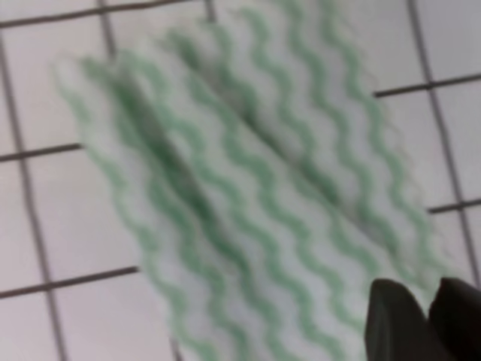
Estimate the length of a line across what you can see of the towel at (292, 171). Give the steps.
Actual span ≈ 12.0 cm
Endpoints: (140, 244), (392, 124)
Apparent span = √((392 - 140)² + (244 - 124)²) = 279 px
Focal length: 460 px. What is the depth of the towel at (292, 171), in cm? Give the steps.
Depth = focal length × actual span / apparent span = 460 × 12.0 / 279 = 19.8 cm
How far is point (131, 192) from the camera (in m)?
0.18
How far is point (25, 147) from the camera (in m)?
0.18
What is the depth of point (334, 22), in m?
0.20
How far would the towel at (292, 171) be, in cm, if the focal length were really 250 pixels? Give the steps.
Depth = focal length × actual span / apparent span = 250 × 12.0 / 279 = 10.8 cm
